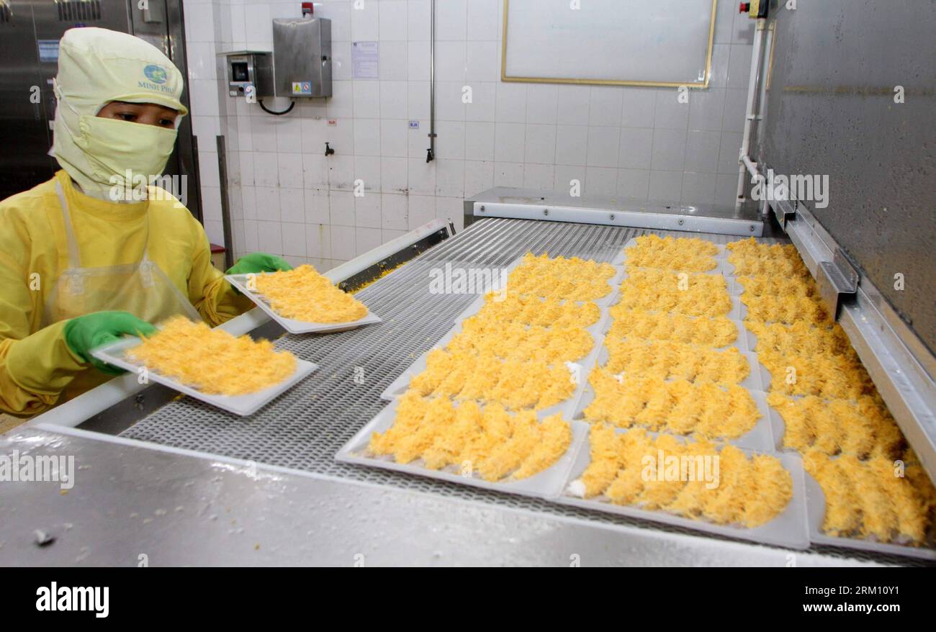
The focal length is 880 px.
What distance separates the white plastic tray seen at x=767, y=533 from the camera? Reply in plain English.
From the viewpoint of this photo, the white plastic tray seen at x=767, y=533 is 1.073 m away.
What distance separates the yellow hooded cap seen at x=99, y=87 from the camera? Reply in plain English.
From the viewpoint of this photo, the yellow hooded cap seen at x=99, y=87 is 1.648 m away.
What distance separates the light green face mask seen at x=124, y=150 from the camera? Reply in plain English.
From the viewpoint of this photo, the light green face mask seen at x=124, y=150 is 1.683 m away.
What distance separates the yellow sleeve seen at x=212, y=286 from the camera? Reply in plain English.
From the viewpoint of this photo, the yellow sleeve seen at x=212, y=286 is 2.017 m away.
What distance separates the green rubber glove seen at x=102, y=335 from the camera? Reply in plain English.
From the viewpoint of this photo, the green rubber glove seen at x=102, y=335 is 1.387 m away.
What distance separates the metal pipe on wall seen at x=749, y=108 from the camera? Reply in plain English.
From the viewpoint of this photo, the metal pipe on wall seen at x=749, y=108 is 2.966 m away.
